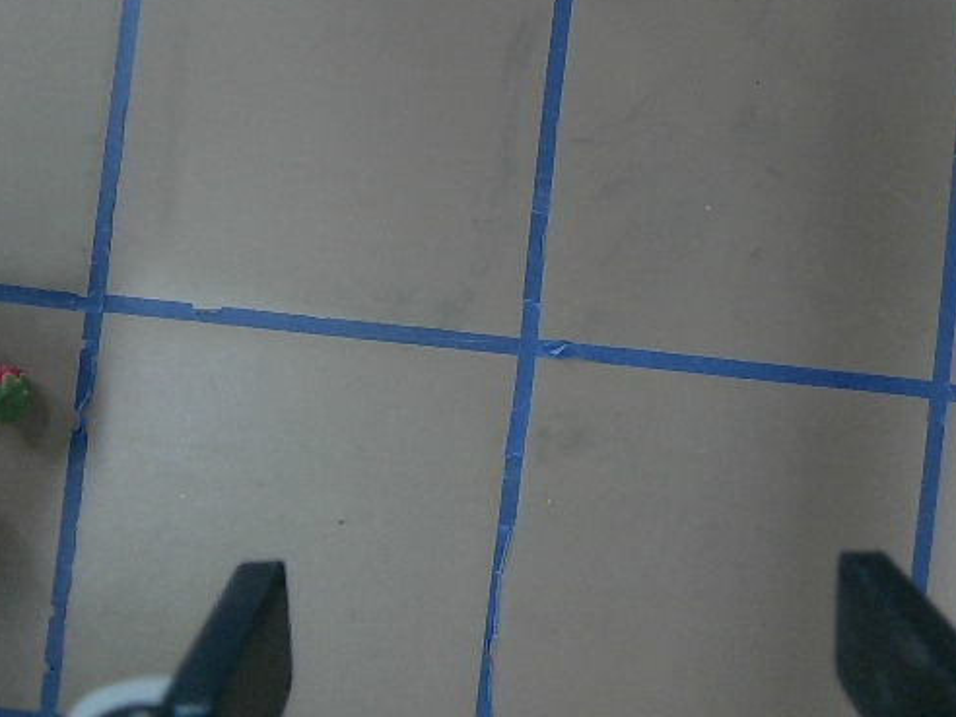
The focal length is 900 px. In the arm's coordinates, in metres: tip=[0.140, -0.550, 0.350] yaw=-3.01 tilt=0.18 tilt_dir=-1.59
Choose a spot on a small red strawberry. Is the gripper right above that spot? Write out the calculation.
Small red strawberry: at (0, 391)
Spot straight below the gripper: (502, 402)
Gap right in the picture ≈ -0.265 m
Gap up in the picture ≈ 0.014 m
Picture right, in the arm's axes = (cos(yaw), sin(yaw)) = (cos(-3.01), sin(-3.01)) = (-0.991, -0.131)
Picture up, in the arm's axes = (-sin(yaw), cos(yaw)) = (0.131, -0.991)
Move = gap right × picture right + gap up × picture up = -0.265 × (-0.991, -0.131) + 0.014 × (0.131, -0.991) = (0.264, 0.021) m
Goal = tip + move = (0.140, -0.550) + (0.264, 0.021) = (0.404, -0.529) m
Length of the move = √(0.264² + 0.021²) = 0.265 m
Lined up (within 0.02 m)? 0.265 ≥ 0.02, so no
